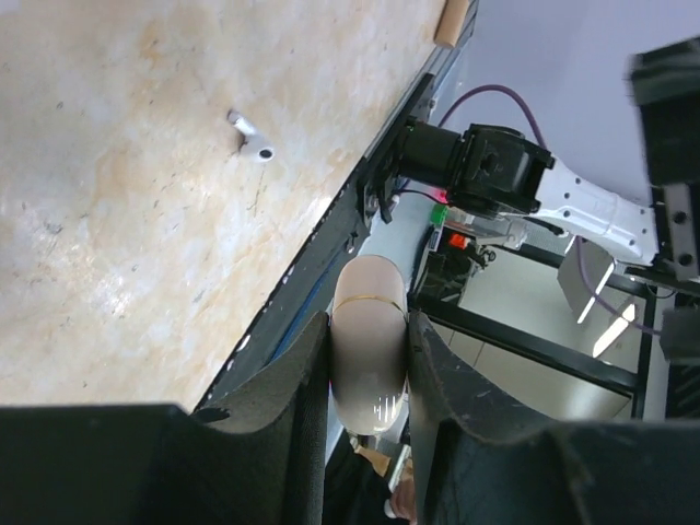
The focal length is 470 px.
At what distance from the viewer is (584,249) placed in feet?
3.70

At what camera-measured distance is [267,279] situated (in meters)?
0.34

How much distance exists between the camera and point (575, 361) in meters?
4.18

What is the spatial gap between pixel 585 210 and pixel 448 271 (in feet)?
18.50

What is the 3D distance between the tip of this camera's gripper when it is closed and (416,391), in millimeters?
41

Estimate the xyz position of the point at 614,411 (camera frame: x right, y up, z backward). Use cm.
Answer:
(238.5, -134.8, -413.6)

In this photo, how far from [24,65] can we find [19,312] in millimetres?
78

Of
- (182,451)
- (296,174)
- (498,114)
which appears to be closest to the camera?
(182,451)

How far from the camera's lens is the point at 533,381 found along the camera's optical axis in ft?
14.03

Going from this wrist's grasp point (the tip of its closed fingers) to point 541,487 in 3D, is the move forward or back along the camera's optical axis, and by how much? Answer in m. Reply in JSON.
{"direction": "back", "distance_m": 0.109}

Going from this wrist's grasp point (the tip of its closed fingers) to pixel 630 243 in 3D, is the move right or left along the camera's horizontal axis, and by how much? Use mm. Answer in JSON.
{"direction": "right", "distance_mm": 301}

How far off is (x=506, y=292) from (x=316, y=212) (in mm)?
5323

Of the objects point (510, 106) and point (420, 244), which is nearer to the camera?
point (510, 106)

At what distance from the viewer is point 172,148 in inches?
7.87

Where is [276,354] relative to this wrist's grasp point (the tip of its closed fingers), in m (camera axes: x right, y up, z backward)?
(-0.068, -0.058, -0.250)

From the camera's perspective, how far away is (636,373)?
418.4 cm

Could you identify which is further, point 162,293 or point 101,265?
point 162,293

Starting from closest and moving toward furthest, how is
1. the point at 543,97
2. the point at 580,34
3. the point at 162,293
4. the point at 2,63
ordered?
the point at 2,63 < the point at 162,293 < the point at 580,34 < the point at 543,97

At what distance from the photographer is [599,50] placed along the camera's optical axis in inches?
25.27

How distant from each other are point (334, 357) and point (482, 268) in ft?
19.35

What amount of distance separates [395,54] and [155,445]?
0.44 metres

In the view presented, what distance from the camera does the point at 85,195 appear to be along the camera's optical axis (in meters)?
0.17

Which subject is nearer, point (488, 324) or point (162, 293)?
point (162, 293)

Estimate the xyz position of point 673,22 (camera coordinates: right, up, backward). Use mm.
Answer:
(411, 306, -577)

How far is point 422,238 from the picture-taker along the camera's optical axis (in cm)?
97.5

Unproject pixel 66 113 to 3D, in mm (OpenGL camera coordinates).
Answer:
(-88, 46, -150)

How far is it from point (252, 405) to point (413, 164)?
0.44 m
